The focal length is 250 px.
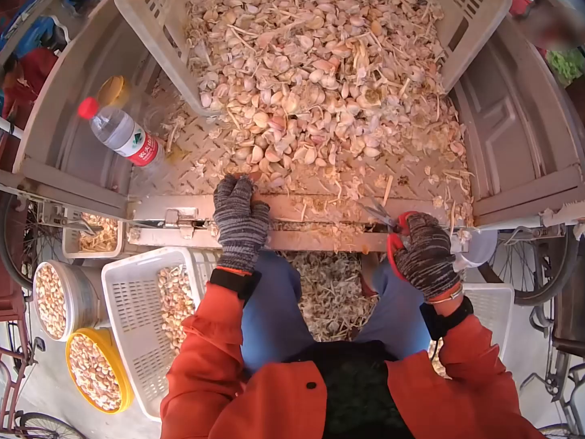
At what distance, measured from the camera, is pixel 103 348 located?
0.538 m

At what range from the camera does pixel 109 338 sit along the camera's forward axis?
0.579 m

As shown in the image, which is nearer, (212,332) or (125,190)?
(212,332)

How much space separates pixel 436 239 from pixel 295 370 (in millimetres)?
262

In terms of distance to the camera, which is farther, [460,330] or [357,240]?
[357,240]

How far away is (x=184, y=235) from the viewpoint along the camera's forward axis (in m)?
0.439

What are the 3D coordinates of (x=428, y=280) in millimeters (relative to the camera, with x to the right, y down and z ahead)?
(193, 83, 303)

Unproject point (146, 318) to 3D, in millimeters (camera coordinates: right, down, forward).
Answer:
(-534, 353, 735)

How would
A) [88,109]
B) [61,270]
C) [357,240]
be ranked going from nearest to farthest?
[88,109] → [357,240] → [61,270]

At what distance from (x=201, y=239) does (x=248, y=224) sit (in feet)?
0.484

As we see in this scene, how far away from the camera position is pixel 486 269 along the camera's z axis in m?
0.806

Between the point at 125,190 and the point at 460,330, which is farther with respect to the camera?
the point at 125,190

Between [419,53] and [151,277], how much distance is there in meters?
1.080

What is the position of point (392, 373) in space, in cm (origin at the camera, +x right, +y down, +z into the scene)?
(12.9, 19.4, 25.2)

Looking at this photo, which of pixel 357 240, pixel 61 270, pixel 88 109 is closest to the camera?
pixel 88 109

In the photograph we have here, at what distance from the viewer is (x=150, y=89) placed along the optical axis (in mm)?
479

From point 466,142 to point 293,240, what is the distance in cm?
43.0

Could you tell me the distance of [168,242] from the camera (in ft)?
1.457

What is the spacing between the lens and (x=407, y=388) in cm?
21.7

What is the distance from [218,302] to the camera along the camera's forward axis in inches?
11.88

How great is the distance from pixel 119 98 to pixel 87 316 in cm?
81.8

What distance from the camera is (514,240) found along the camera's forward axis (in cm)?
30.5

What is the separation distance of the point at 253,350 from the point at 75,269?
0.808 m
